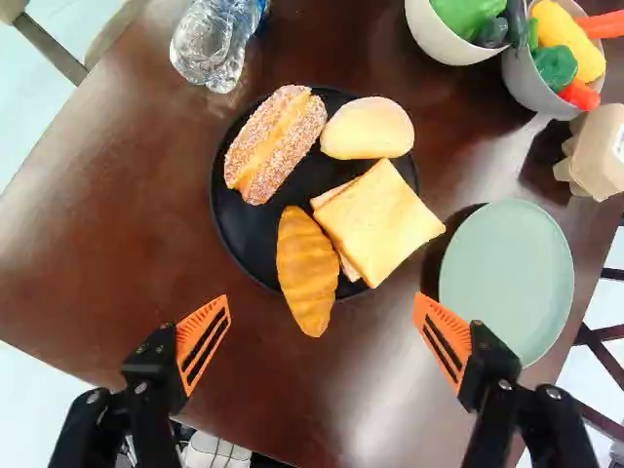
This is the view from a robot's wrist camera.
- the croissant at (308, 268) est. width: 0.063m.
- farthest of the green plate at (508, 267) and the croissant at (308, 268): The green plate.
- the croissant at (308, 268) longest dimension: 0.125m.
